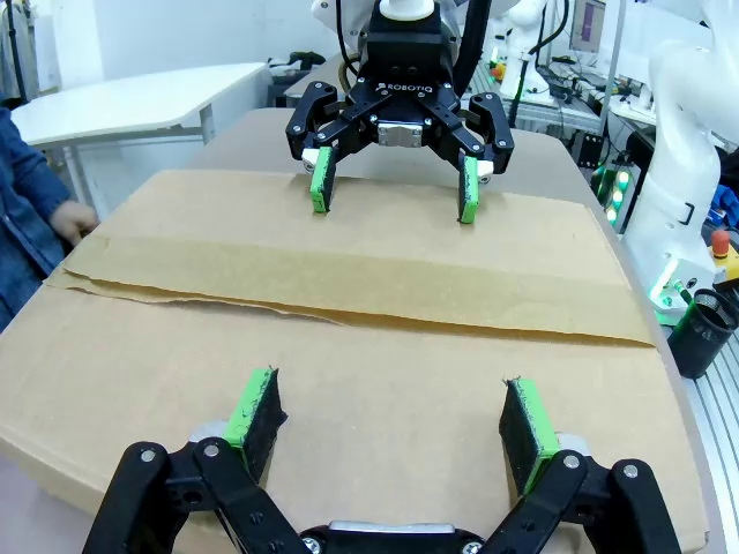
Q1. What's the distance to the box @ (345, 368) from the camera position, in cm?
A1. Approx. 17.1 centimetres.

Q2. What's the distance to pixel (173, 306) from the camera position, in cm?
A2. Approx. 19.7 centimetres.

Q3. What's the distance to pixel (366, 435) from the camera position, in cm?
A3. Approx. 14.6 centimetres.

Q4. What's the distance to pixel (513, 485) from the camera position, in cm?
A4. Approx. 12.8 centimetres.

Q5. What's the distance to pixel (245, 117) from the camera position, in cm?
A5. Approx. 72.6 centimetres.

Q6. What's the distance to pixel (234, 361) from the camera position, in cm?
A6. Approx. 17.1 centimetres.

